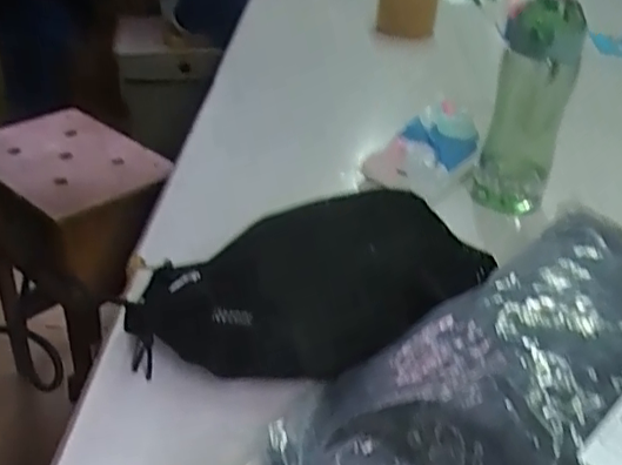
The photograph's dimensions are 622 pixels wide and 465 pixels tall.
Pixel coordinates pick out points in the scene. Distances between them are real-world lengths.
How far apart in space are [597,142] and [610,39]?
0.611 metres

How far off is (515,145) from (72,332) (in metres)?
0.937

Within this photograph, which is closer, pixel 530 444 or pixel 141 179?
pixel 530 444

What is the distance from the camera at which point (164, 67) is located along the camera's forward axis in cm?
219.0

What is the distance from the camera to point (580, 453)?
0.304 m

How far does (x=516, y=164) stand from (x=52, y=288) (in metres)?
0.899

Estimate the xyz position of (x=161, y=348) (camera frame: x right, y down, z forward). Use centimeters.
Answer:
(-10.3, 8.0, 47.7)

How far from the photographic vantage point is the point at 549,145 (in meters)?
0.714

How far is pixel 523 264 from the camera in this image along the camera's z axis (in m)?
0.471

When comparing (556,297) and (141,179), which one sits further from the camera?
(141,179)

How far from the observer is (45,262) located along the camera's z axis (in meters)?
1.210

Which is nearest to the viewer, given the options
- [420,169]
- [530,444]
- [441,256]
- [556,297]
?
[530,444]

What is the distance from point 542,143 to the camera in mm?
711

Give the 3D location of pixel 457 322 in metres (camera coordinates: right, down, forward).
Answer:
(0.091, 0.055, 0.424)

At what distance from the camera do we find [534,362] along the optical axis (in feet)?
1.190

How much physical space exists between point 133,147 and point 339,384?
2.961 feet

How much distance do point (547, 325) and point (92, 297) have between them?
3.253 feet

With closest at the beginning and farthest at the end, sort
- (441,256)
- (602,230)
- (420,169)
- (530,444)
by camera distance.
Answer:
1. (530,444)
2. (602,230)
3. (441,256)
4. (420,169)

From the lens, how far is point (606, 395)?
338 mm

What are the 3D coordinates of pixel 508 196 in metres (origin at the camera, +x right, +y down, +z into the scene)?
(0.202, -0.037, 0.701)

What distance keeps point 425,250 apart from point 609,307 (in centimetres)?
16.2

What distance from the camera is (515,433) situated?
12.70 inches

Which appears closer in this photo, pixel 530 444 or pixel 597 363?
pixel 530 444
